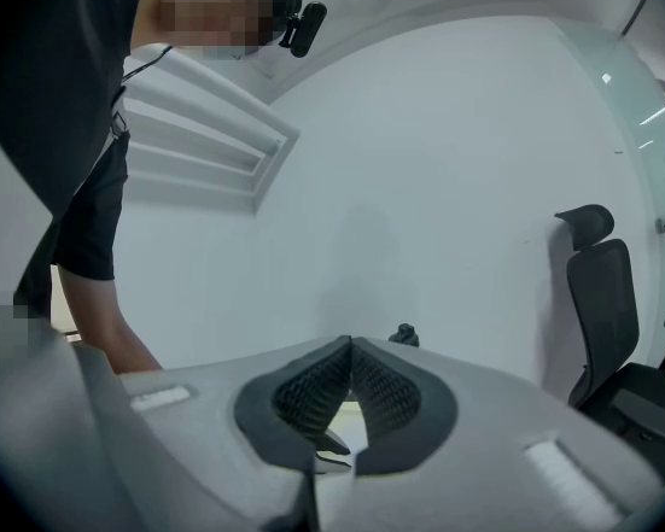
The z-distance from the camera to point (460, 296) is 0.714m.
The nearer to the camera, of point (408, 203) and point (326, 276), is point (408, 203).
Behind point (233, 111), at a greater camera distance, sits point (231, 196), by 0.388m.
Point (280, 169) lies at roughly 1.211m from the camera.
